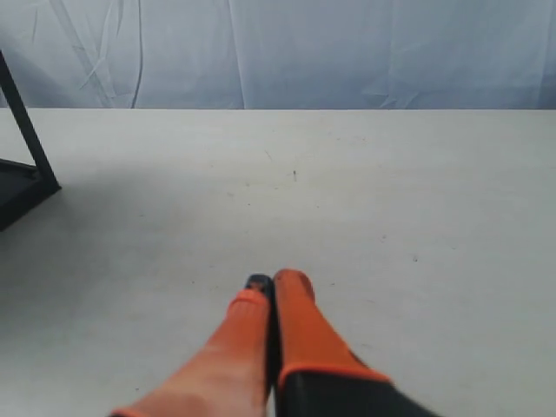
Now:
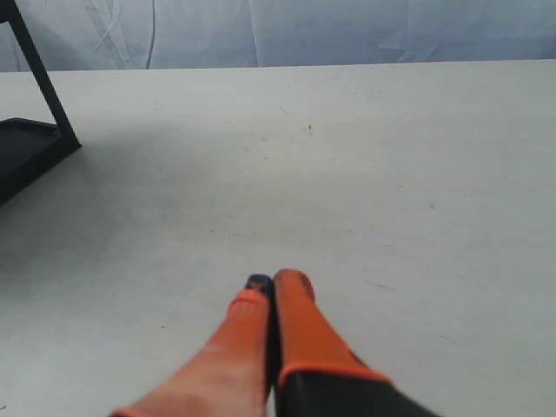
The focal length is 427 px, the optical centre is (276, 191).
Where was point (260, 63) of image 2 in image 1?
[246, 106]
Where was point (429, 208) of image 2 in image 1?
[413, 262]
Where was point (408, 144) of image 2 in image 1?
[392, 193]
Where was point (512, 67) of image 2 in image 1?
[492, 116]
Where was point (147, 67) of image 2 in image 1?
[132, 106]
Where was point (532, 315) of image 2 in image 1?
[517, 380]
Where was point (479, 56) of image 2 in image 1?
[459, 103]
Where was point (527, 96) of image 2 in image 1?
[507, 146]
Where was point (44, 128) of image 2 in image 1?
[23, 169]
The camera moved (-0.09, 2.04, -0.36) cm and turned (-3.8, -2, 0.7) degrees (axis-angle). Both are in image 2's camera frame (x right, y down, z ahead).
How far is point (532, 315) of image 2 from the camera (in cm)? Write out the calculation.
Same point in image 1: (517, 380)
Lens distortion: small
With the camera's turn undone = (517, 380) rotated by (3.8, 2, -0.7) degrees = (532, 348)
Disparity in y = 348 − 315 = 33 px
Pixels from centre = 348 − 191 = 157 px
Depth = (focal length × move down − pixels from centre × move ahead) ÷ disparity = (427 × 2.04 − 157 × (-0.36)) ÷ 33 = (871.08 − (-56.52)) ÷ 33 = 927.6 ÷ 33 = 28.1 cm
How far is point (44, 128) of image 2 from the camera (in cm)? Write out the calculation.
Same point in image 1: (23, 169)
Lens distortion: small
With the camera's turn undone = (23, 169) rotated by (3.8, 2, -0.7) degrees = (41, 144)
Disparity in y = 144 − 128 = 16 px
Pixels from centre = 144 − 191 = -47 px
Depth = (focal length × move down − pixels from centre × move ahead) ÷ disparity = (427 × 2.04 − (-47) × (-0.36)) ÷ 16 = (871.08 − 16.92) ÷ 16 = 854.16 ÷ 16 = 53.4 cm
